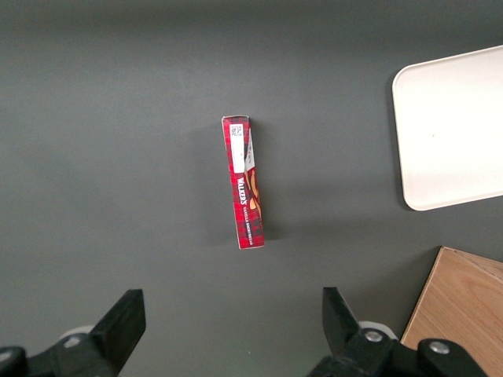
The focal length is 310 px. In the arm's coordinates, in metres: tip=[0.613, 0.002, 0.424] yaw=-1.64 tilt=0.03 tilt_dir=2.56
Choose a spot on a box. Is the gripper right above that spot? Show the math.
Box: at (244, 181)
Where the gripper would land: (247, 187)
Error right in the picture: about -0.005 m
Error up in the picture: about 0.008 m
Picture right, in the arm's axes = (cos(yaw), sin(yaw)) = (cos(-1.64), sin(-1.64)) = (-0.069, -0.998)
Picture up, in the arm's axes = (-sin(yaw), cos(yaw)) = (0.998, -0.069)
Move = error right * picture right + error up * picture up = -0.005 * (-0.069, -0.998) + 0.008 * (0.998, -0.069) = (0.008, 0.004) m
Goal = tip + move = (0.613, 0.002) + (0.008, 0.004) = (0.621, 0.006) m
Distance to move = sqrt(0.008^2 + 0.004^2) = 0.009 m
Lined up (within 0.02 m)? 0.009 < 0.02, so yes
